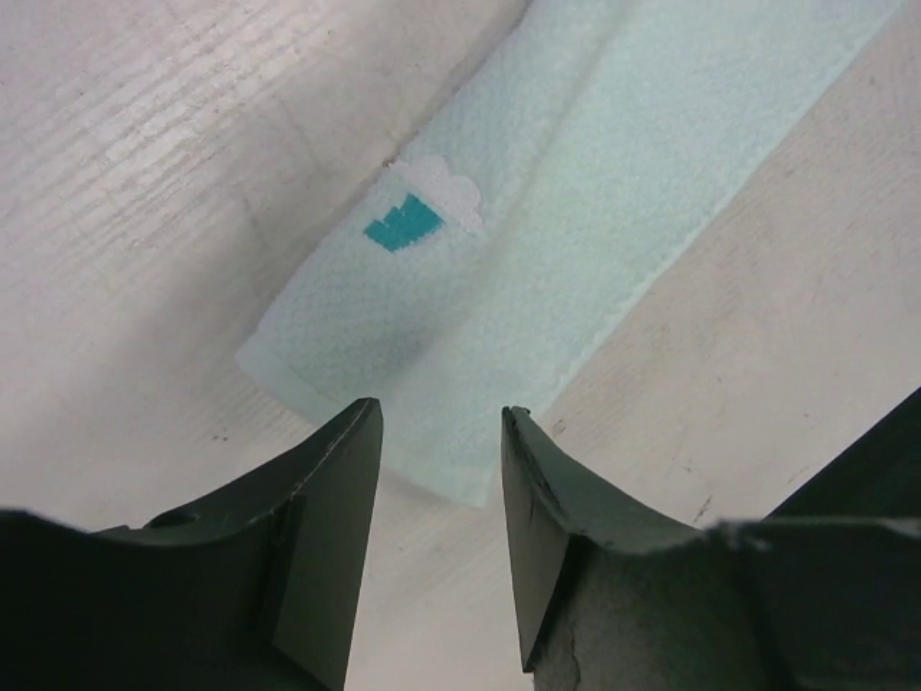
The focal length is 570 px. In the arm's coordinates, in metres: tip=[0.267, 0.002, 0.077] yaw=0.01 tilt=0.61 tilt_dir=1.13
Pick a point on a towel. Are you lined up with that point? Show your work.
Towel: at (497, 252)
Spot straight below the gripper: (398, 348)
Gap right in the image ≈ 0.037 m
Gap up in the image ≈ 0.032 m
Image right, in the arm's axes = (cos(yaw), sin(yaw)) = (cos(0.01), sin(0.01)) = (1.000, 0.010)
Image up, in the arm's axes = (-sin(yaw), cos(yaw)) = (-0.010, 1.000)
Move = gap right · image right + gap up · image up = 0.037 · (1.000, 0.010) + 0.032 · (-0.010, 1.000) = (0.037, 0.032) m
Goal = tip + move = (0.267, 0.002) + (0.037, 0.032) = (0.304, 0.034) m
Length of the move = √(0.037² + 0.032²) = 0.049 m
Lined up (within 0.02 m)? 0.049 ≥ 0.02, so no
